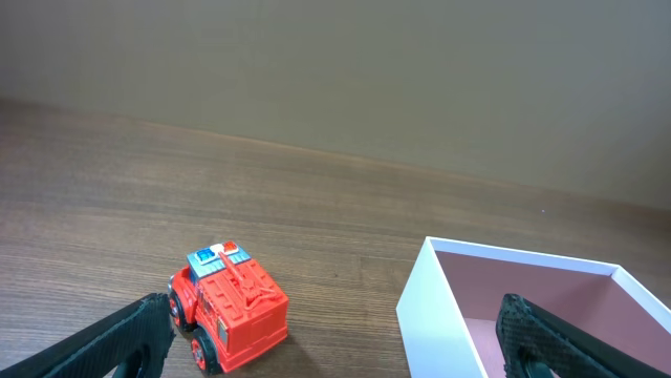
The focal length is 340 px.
**Question:** The red toy truck at pixel x=229, y=302 is to the right of the end effector, true? Reply YES or NO.
**Answer:** NO

**Question:** What distance is the red toy truck at pixel x=229, y=302 from the camera at (mm)? No need to be exact. Just the number.
**Answer:** 200

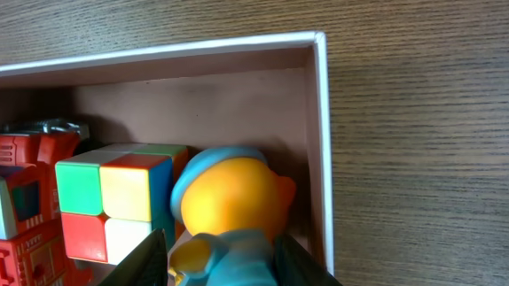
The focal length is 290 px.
**Question:** The red toy truck at pixel x=4, y=249 is to the right of the end effector, true? Reply YES or NO.
**Answer:** NO

**Question:** What distance is the red toy truck at pixel x=4, y=249 from the camera at (mm)? No need to be exact. Just the number.
**Answer:** 130

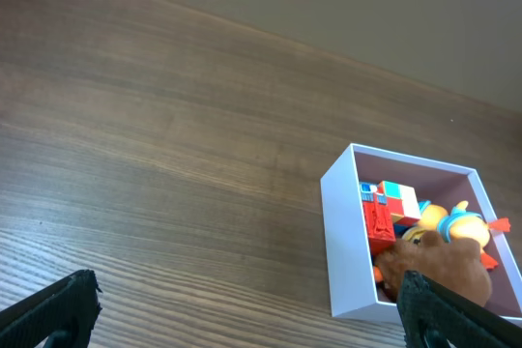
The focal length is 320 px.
**Question:** The yellow duck at pixel x=458, y=225 is to the right of the end effector, true? Reply YES or NO.
**Answer:** YES

**Question:** What distance is the brown plush toy at pixel x=446, y=261 from the camera at (mm)? No need to be exact. Just the number.
**Answer:** 342

